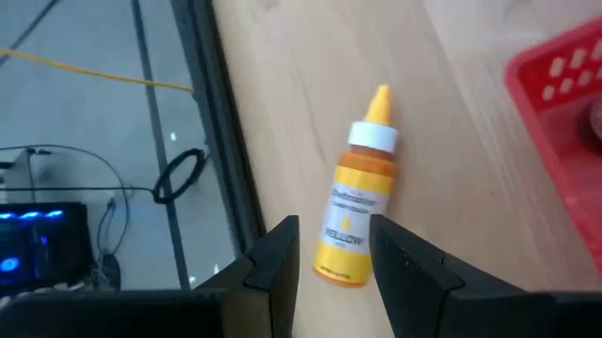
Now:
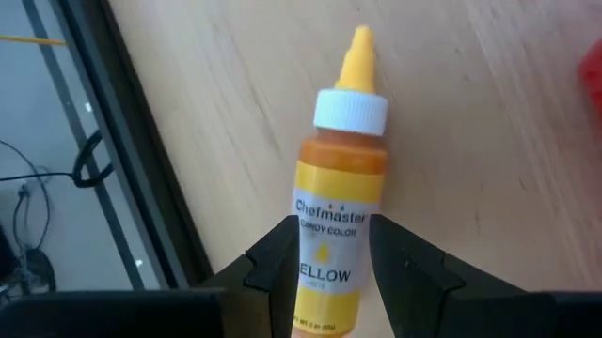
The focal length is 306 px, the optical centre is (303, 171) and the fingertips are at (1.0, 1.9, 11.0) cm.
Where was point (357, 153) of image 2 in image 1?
[375, 161]
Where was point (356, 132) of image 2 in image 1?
[375, 148]
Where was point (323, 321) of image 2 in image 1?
[342, 271]
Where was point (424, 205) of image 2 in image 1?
[423, 204]
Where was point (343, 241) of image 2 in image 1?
[360, 217]
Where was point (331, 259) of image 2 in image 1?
[350, 228]
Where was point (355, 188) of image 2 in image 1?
[372, 182]
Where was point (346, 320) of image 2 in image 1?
[359, 274]
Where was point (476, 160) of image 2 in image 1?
[460, 175]
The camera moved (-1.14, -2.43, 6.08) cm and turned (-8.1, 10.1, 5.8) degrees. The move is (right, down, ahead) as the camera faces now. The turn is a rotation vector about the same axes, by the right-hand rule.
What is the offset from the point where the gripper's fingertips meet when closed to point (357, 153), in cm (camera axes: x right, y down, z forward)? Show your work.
Match in image 1: (375, 161)
Lens distortion: small
With the camera's turn undone = (375, 161) rotated by (8.1, -10.1, -5.8) degrees = (317, 113)
Shift in x = 317 - 357 = -40 px
Pixels from centre = 317 - 303 = 14 px
Depth = (focal length * move right - pixels from centre * move ahead) / shift = (306 * (-1.14) - 14 * 6.08) / (-40) = (-348.84 - 85.12) / (-40) = -433.96 / (-40) = 10.8 cm
Right of the camera = (x - centre x) * depth / focal length = (357 - 303) * 10.8 / 306 = 1.9 cm
Down from the camera = (y - centre y) * depth / focal length = (153 - 171) * 10.8 / 306 = -0.6 cm
From the fingertips = (right, down, depth) - fingertips = (1.9, -0.6, 10.8) - (1.0, 1.9, 11.0) = (0.9, -2.5, -0.2) cm
Between the fingers? no
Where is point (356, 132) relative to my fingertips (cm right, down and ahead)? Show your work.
Match in image 1: (375, 148)
Lens distortion: small
With the camera's turn undone = (375, 148) rotated by (8.1, -10.1, -5.8) degrees = (316, 100)
Shift in x = 316 - 356 = -40 px
Pixels from centre = 316 - 303 = 13 px
Depth = (focal length * move right - pixels from centre * move ahead) / shift = (306 * (-1.14) - 13 * 6.08) / (-40) = (-348.84 - 79.04) / (-40) = -427.88 / (-40) = 10.7 cm
Right of the camera = (x - centre x) * depth / focal length = (356 - 303) * 10.7 / 306 = 1.9 cm
Down from the camera = (y - centre y) * depth / focal length = (132 - 171) * 10.7 / 306 = -1.4 cm
From the fingertips = (right, down, depth) - fingertips = (1.9, -1.4, 10.7) - (1.0, 1.9, 11.0) = (0.9, -3.3, -0.3) cm
Between the fingers? no
